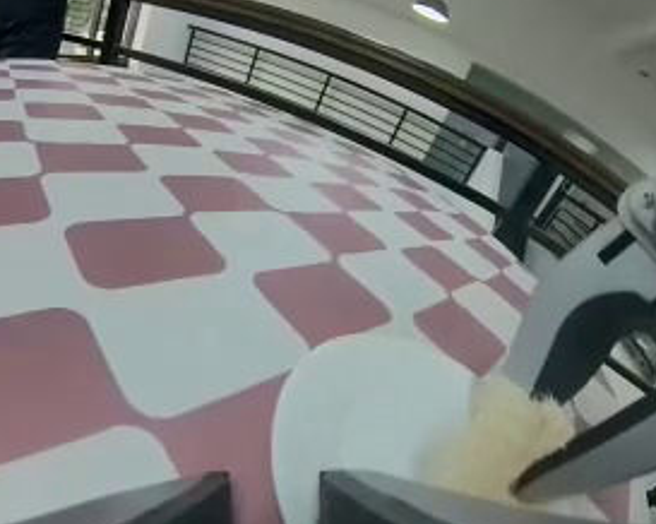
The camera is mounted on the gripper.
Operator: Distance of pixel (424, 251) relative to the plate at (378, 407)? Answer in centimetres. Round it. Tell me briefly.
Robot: 26 centimeters
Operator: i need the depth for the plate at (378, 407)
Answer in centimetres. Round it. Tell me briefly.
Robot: 14 centimeters from the camera.
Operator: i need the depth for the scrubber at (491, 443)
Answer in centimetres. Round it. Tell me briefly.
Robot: Roughly 11 centimeters from the viewpoint.
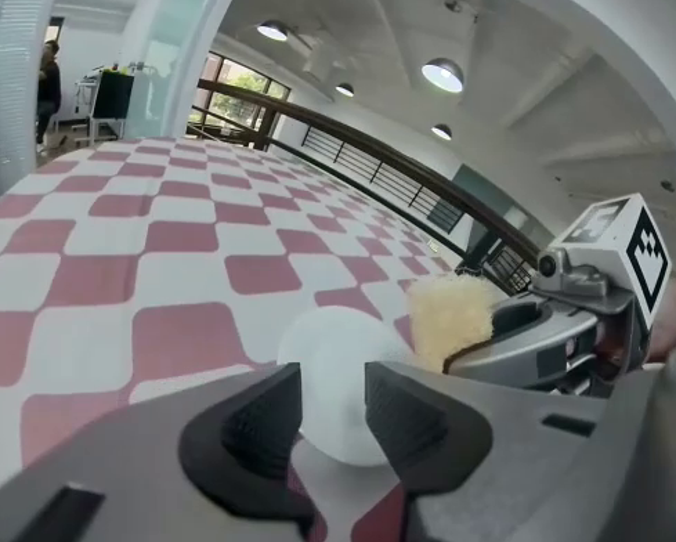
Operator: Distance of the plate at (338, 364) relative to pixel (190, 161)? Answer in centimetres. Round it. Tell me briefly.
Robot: 51 centimeters
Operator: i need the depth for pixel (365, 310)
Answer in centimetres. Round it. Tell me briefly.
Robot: 26 centimeters from the camera.
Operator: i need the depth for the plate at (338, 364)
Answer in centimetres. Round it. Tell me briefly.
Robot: Roughly 18 centimeters from the viewpoint.
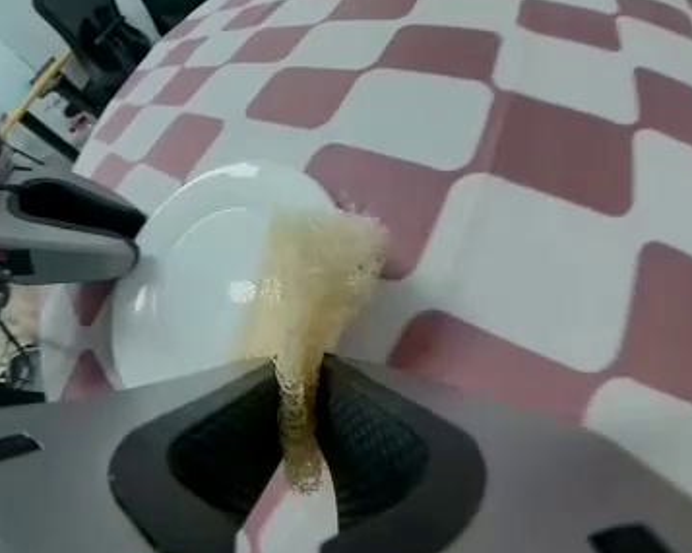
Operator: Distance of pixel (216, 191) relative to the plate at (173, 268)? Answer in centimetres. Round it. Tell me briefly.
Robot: 6 centimeters
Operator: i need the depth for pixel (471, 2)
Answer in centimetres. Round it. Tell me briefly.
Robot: 17 centimeters from the camera.
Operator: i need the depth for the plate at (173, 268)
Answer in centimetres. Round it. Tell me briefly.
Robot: Roughly 16 centimeters from the viewpoint.
